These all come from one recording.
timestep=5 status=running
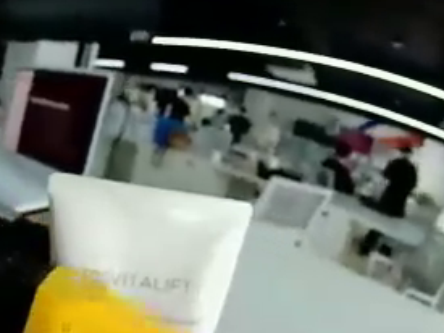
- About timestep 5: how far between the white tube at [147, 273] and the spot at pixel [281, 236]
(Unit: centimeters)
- 200.0 cm.
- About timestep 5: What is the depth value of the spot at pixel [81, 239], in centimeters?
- 8.5 cm.
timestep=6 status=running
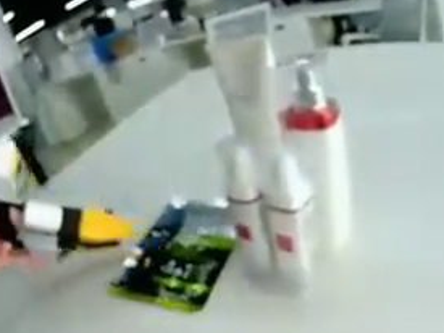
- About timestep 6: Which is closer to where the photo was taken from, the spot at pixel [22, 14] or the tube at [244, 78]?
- The tube at [244, 78].
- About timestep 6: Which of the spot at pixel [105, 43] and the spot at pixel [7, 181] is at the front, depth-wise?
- The spot at pixel [7, 181].
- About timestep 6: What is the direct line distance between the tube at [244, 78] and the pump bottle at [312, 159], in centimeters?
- 7.7 cm.
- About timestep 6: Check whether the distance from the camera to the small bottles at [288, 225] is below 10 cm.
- No.
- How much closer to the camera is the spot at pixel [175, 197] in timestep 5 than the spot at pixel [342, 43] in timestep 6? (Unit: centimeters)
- 201.1 cm.
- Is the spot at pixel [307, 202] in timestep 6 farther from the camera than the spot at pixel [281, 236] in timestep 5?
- No.
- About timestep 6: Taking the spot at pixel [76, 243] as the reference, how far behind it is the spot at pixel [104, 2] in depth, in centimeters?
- 360.3 cm.
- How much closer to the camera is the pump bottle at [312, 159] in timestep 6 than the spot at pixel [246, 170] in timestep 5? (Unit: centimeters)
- 257.0 cm.
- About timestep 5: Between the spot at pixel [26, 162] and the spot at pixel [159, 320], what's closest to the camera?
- The spot at pixel [159, 320].
